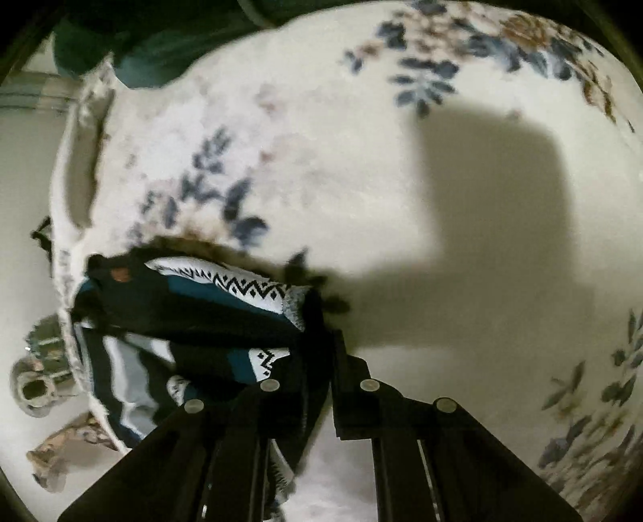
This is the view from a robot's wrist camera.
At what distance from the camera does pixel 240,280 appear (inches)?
4.4 inches.
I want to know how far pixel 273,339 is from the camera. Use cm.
11.1 centimeters.
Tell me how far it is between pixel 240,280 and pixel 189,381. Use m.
0.093 meters.
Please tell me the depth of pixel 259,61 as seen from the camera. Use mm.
108 millimeters.
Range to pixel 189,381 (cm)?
13.9 centimeters.
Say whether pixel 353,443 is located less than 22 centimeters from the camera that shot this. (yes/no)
Yes.
